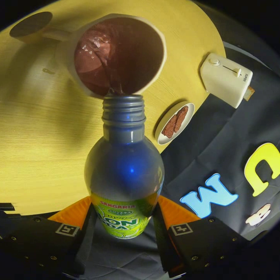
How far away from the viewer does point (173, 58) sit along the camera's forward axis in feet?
0.79

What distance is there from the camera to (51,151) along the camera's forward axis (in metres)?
0.22

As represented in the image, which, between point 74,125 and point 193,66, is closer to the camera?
point 74,125

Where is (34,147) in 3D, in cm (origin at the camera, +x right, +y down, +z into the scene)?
(-19.7, 1.3, 17.9)

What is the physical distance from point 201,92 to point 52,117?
20.89 inches

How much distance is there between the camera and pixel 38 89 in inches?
4.96

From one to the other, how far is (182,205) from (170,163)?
330 mm

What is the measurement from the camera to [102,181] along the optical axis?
0.07 meters

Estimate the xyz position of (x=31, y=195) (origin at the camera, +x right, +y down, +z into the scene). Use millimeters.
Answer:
(-318, 188, 240)

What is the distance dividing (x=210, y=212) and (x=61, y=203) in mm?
836

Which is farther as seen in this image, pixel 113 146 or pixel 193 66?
pixel 193 66

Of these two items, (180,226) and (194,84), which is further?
(194,84)

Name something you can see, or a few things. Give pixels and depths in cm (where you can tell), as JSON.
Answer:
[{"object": "desk", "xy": [2, 128]}, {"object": "bottle", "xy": [125, 163], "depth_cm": 7.5}]

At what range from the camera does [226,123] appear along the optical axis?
23.33 inches

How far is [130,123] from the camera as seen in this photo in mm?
75

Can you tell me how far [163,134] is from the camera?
46.0 centimetres

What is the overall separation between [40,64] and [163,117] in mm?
351

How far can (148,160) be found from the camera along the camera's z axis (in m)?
0.08
